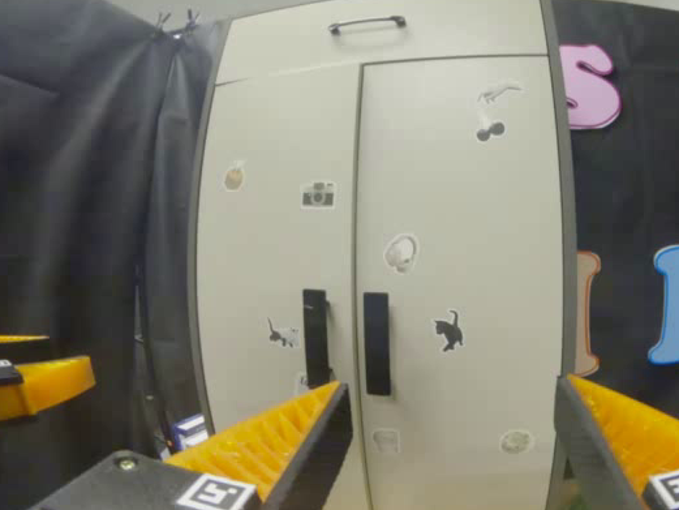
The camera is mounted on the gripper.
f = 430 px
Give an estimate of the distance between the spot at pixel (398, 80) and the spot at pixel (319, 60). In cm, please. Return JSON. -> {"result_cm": 13.5}
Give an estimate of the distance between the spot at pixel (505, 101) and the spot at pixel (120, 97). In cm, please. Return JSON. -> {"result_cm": 88.9}
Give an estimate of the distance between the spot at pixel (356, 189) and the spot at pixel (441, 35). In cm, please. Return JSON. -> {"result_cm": 27.8}
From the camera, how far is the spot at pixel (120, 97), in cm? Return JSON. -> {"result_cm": 86.6}
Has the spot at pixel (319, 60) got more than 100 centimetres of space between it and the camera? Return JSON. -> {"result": false}
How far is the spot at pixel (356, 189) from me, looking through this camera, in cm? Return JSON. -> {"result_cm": 50.7}
